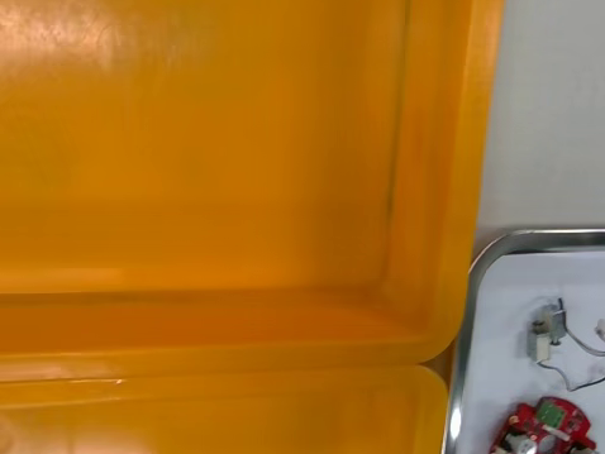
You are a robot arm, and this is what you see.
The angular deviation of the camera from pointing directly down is 18°.
